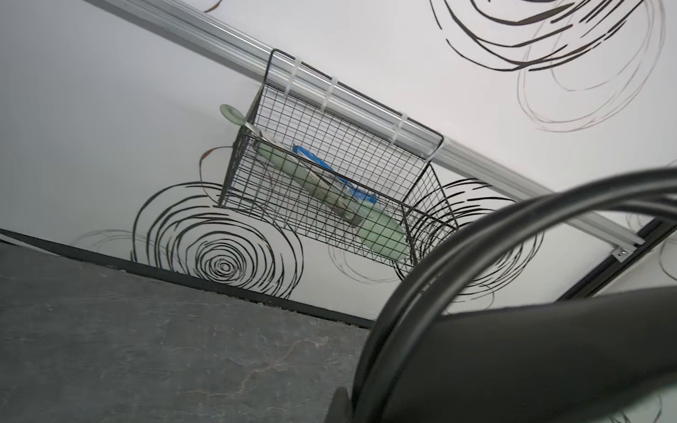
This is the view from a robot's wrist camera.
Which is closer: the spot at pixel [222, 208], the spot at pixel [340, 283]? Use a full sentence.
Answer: In the depth comparison of the spot at pixel [222, 208] and the spot at pixel [340, 283], the closer one is the spot at pixel [222, 208].
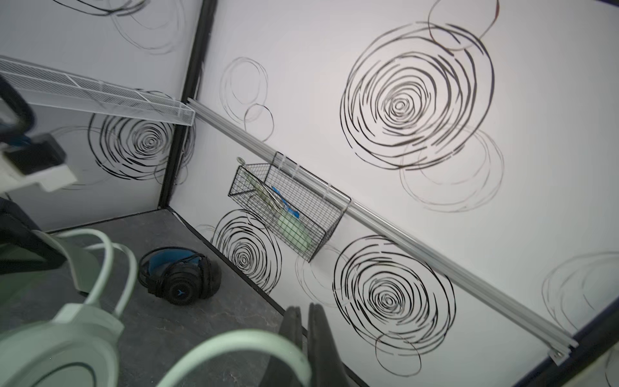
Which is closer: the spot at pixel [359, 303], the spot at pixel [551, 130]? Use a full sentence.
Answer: In the depth comparison of the spot at pixel [359, 303] and the spot at pixel [551, 130], the closer one is the spot at pixel [551, 130].
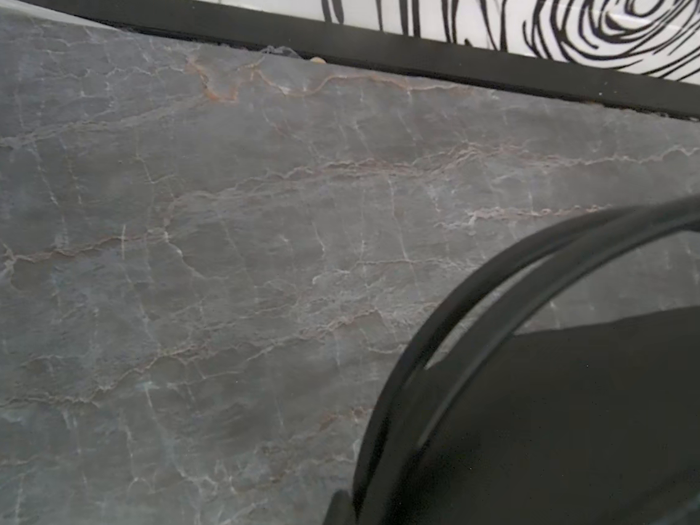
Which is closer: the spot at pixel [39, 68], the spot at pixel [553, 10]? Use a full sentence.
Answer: In the depth comparison of the spot at pixel [39, 68] and the spot at pixel [553, 10], the closer one is the spot at pixel [39, 68].
